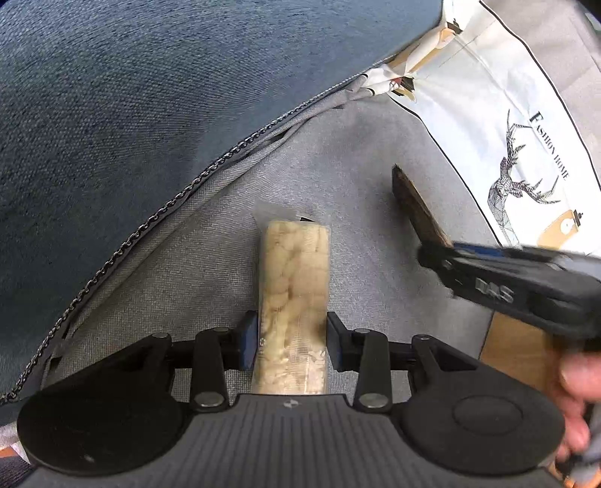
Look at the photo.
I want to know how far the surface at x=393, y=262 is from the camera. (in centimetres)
About 22.7 cm

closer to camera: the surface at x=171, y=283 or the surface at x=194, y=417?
The surface at x=194, y=417

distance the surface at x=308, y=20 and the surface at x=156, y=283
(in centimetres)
About 15.2 cm

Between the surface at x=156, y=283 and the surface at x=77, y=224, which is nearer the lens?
The surface at x=77, y=224

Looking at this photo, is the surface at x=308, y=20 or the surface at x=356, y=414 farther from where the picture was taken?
The surface at x=308, y=20

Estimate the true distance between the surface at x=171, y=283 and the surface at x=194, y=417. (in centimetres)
About 10.6 cm

